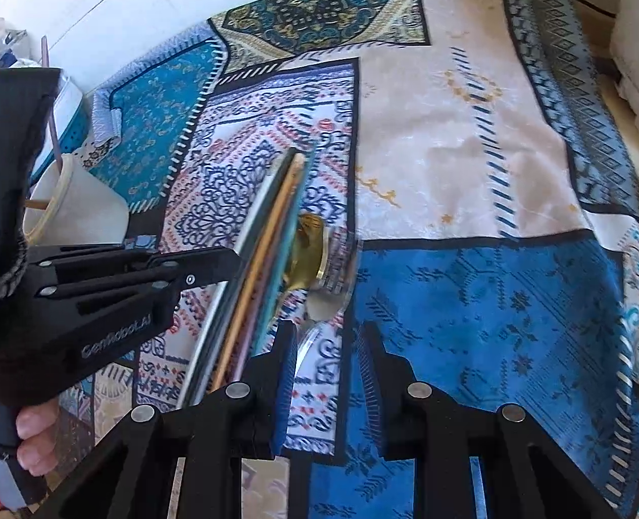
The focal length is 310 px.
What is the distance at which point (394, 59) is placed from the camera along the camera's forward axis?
243 mm

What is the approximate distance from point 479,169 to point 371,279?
0.359ft

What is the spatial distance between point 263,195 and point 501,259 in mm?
172

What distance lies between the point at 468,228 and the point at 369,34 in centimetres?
25.0

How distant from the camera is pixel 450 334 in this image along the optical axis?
0.17m

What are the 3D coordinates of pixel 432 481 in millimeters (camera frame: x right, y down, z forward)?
(22, 44, 47)

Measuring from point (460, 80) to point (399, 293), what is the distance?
0.18 metres

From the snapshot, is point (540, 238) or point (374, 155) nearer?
point (540, 238)

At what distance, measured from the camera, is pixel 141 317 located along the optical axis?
100mm

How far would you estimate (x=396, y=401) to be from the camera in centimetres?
7.5

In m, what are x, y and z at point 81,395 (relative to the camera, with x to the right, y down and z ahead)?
(-0.244, 0.139, 0.227)

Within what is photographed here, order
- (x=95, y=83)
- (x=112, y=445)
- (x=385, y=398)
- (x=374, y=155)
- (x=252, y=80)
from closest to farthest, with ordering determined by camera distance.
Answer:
(x=112, y=445) → (x=385, y=398) → (x=374, y=155) → (x=252, y=80) → (x=95, y=83)

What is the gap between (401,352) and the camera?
0.557ft

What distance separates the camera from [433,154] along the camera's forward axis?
0.20 m

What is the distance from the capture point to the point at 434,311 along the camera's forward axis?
0.564 feet

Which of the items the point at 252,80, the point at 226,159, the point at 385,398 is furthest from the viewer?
the point at 252,80

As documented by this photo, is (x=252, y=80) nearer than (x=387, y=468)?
No

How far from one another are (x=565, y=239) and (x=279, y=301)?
0.19 meters

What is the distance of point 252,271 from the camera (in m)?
0.21

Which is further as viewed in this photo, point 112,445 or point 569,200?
point 569,200

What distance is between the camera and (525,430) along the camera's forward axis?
2.16 inches

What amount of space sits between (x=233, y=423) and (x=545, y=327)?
175mm

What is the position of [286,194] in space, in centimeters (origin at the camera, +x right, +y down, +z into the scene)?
(-2.4, -4.7, 22.1)
